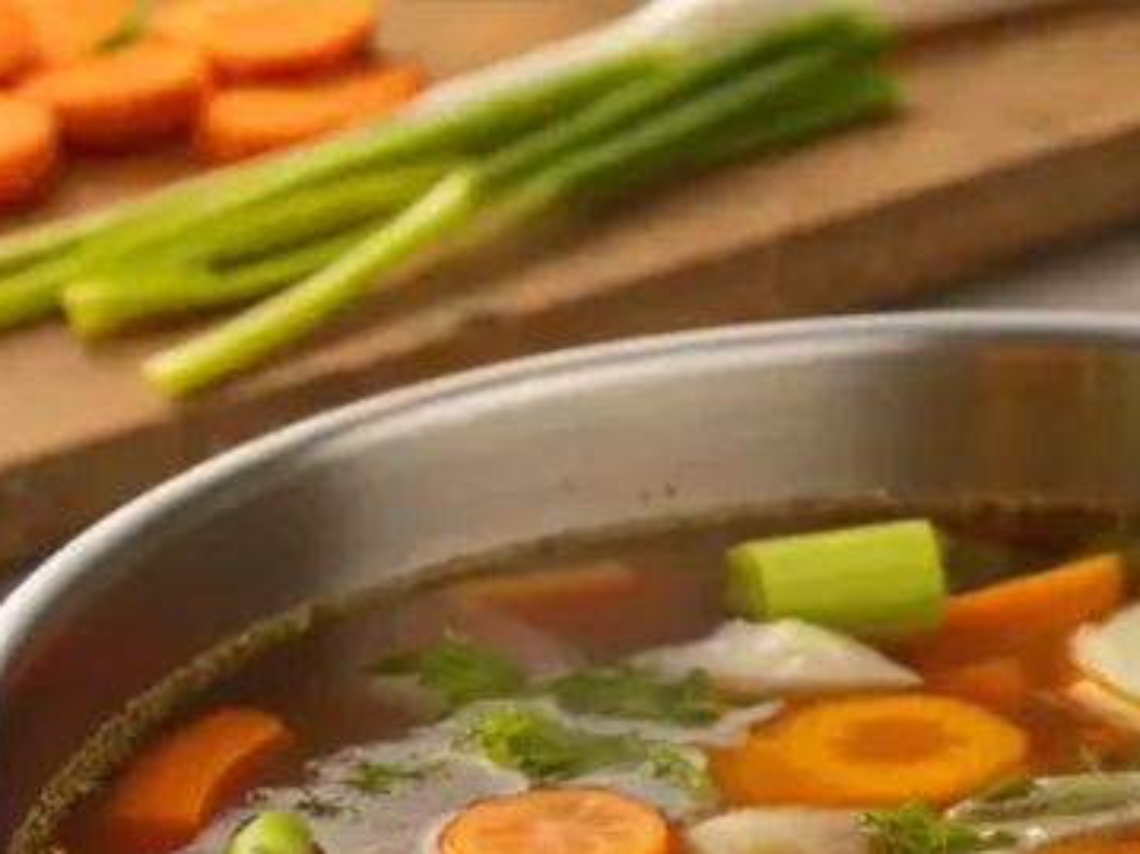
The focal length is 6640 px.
The length of the carrot slice at x=871, y=753 is about 4.3cm.
